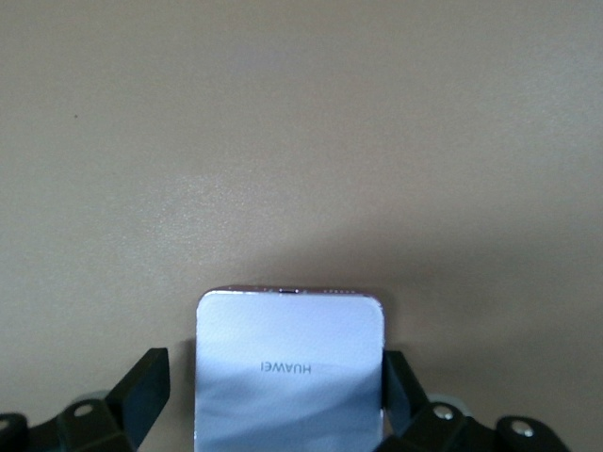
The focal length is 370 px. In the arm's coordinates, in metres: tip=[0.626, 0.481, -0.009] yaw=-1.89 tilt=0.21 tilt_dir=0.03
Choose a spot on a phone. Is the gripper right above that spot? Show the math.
Phone: pixel (289, 373)
Going straight down, the gripper lands at: (279, 360)
Error right in the image ≈ 0.006 m
Error up in the image ≈ 0.001 m
Image right, in the arm's axes = (cos(yaw), sin(yaw)) = (cos(-1.89), sin(-1.89)) = (-0.314, -0.949)
Image up, in the arm's axes = (-sin(yaw), cos(yaw)) = (0.949, -0.314)
Move = error right × image right + error up × image up = 0.006 × (-0.314, -0.949) + 0.001 × (0.949, -0.314) = (-0.001, -0.006) m
New position = tip + move = (0.626, 0.481) + (-0.001, -0.006) = (0.625, 0.475) m
Distance to move = √((-0.001)² + (-0.006)²) = 0.006 m
Lined up (within 0.02 m)? 0.006 < 0.02, so yes
